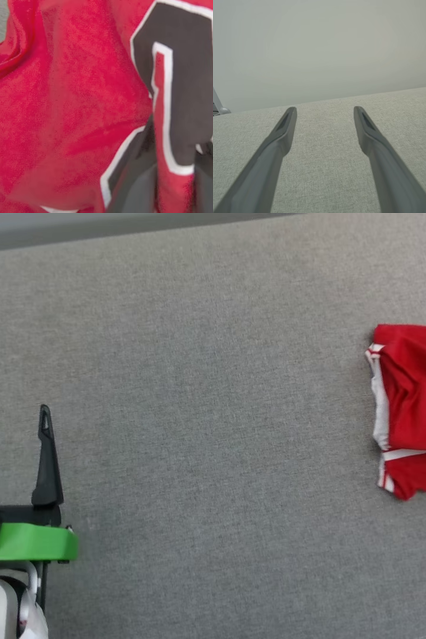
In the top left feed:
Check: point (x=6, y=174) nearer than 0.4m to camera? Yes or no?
Yes.
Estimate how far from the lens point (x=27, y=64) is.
20cm or so.
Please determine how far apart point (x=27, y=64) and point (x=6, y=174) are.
I'd say 8cm.
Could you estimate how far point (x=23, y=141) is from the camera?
19cm or so.
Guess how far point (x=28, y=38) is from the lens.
The depth is 20cm.
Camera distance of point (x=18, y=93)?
I'd estimate 20cm.
